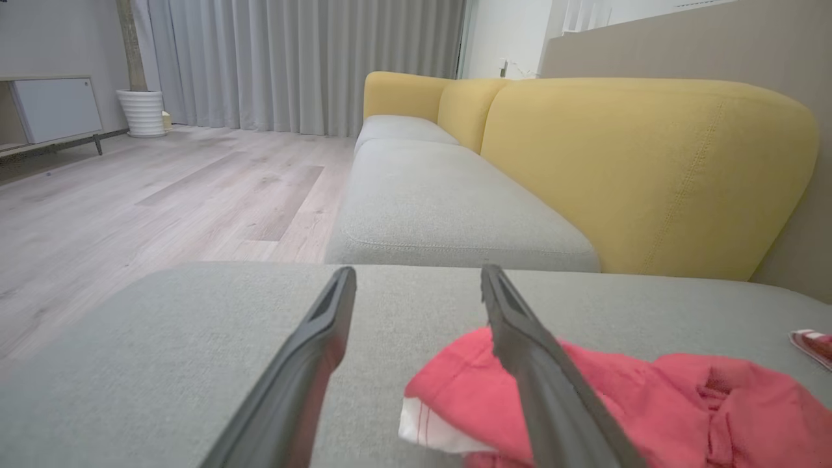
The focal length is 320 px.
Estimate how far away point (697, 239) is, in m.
0.592
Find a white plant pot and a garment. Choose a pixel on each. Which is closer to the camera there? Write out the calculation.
White plant pot: pixel (142, 112), depth ≈ 257.3 cm
Garment: pixel (682, 396), depth ≈ 20.1 cm
Comparison: 20.1 < 257.3
Closer: garment
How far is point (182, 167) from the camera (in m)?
2.001
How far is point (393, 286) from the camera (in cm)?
39.3
